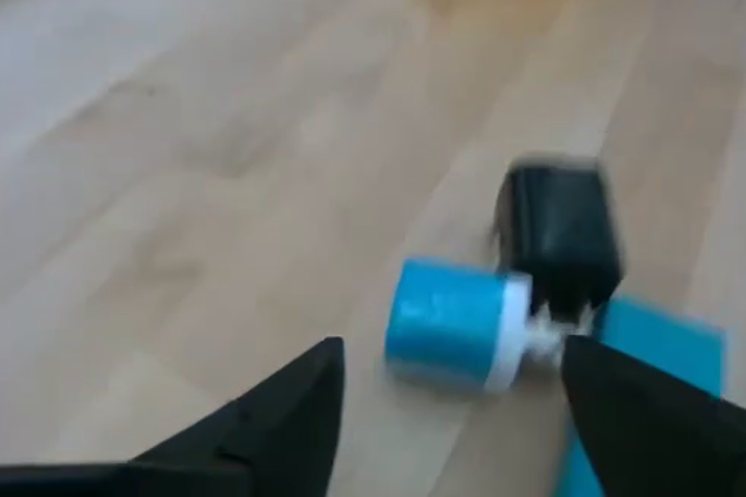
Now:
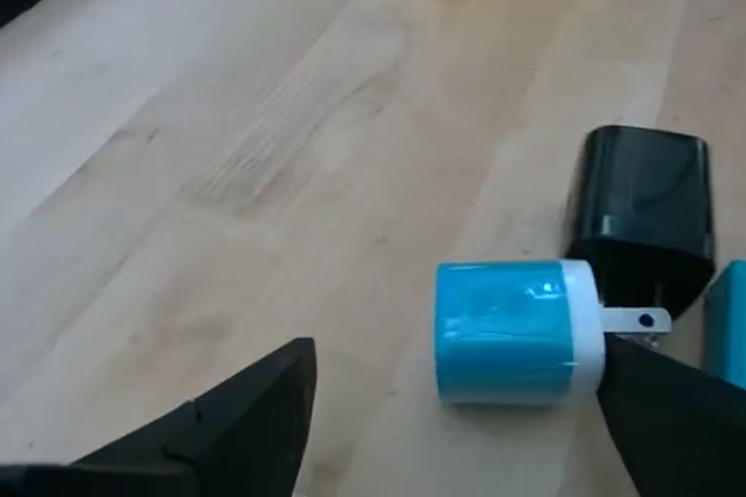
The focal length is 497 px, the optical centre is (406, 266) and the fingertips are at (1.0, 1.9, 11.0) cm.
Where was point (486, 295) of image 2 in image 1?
[440, 294]
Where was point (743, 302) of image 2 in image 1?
[616, 329]
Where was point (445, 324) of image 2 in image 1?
[401, 311]
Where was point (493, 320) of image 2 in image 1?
[441, 315]
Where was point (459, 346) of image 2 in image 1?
[411, 331]
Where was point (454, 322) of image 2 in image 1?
[410, 311]
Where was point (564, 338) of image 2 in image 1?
[492, 337]
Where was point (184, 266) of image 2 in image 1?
[169, 213]
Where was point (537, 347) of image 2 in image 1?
[470, 341]
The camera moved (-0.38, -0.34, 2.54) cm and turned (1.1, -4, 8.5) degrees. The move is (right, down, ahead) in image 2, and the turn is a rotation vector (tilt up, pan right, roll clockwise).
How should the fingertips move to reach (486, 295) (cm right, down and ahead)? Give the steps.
Match in image 1: (440, 294)
Lens distortion: small
Corrected for the turn = (440, 294) rotated by (-1.1, 4, -8.5) degrees = (480, 296)
Parallax in x = 480 - 486 = -6 px, too small to triangulate
Depth ≈ 10.9 cm
Right of the camera = (x - centre x) * depth / focal length = (486 - 406) * 10.9 / 497 = 1.8 cm
Down from the camera = (y - centre y) * depth / focal length = (295 - 266) * 10.9 / 497 = 0.6 cm
Offset = (right, down, depth) - fingertips = (1.8, 0.6, 10.9) - (1.0, 1.9, 11.0) = (0.8, -1.3, -0.1) cm
If I closed now, would that point be between the fingertips? maybe
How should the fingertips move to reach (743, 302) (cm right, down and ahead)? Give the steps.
Match in image 1: (616, 329)
Lens distortion: small
Corrected for the turn = (616, 329) rotated by (-1.1, 4, -8.5) degrees = (667, 305)
Parallax in x = 667 - 743 = -76 px
Pixels from centre = 667 - 406 = 261 px
Depth = (focal length * move right - pixels from centre * move ahead) / parallax = (497 * (-0.38) - 261 * 2.54) / (-76) = (-188.86 - 662.94) / (-76) = -851.8 / (-76) = 11.2 cm
Right of the camera = (x - centre x) * depth / focal length = (743 - 406) * 11.2 / 497 = 7.6 cm
Down from the camera = (y - centre y) * depth / focal length = (302 - 266) * 11.2 / 497 = 0.8 cm
Offset = (right, down, depth) - fingertips = (7.6, 0.8, 11.2) - (1.0, 1.9, 11.0) = (6.6, -1.1, 0.2) cm
If I closed now, would that point be between the fingertips? no
